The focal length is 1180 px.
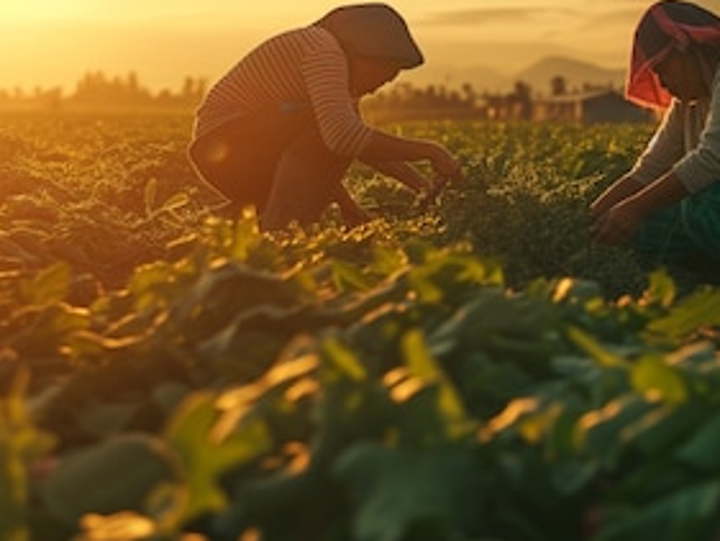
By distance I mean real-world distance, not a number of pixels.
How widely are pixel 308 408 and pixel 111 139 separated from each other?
17368 mm

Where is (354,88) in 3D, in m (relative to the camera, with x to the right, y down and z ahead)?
(-0.03, -0.93, 6.01)

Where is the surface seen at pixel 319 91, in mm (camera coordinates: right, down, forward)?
(-196, -858, 5604)

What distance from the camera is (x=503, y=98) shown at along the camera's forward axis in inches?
2576

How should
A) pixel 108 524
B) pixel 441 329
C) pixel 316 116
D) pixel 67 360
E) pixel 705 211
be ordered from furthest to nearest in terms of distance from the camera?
pixel 316 116 > pixel 705 211 > pixel 67 360 > pixel 441 329 > pixel 108 524

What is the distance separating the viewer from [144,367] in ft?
8.47

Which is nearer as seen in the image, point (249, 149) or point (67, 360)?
point (67, 360)

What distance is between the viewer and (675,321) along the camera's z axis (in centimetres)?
247

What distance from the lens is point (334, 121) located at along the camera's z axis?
5.53 meters

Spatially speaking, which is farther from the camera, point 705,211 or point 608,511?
point 705,211

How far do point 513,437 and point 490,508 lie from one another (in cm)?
13

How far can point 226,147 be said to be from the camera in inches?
251

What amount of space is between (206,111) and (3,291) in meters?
3.02

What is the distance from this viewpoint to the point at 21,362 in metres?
2.78

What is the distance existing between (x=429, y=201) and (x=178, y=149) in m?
7.47

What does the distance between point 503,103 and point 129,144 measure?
50902mm

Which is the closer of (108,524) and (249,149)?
(108,524)

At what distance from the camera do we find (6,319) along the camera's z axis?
310 centimetres

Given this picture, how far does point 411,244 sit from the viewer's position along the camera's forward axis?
2.92m

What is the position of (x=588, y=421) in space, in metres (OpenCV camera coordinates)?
(0.34, 0.22, 1.76)

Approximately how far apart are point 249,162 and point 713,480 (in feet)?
16.2

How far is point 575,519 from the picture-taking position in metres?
1.83

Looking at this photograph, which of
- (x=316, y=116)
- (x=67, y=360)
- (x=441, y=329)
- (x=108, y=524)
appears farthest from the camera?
(x=316, y=116)
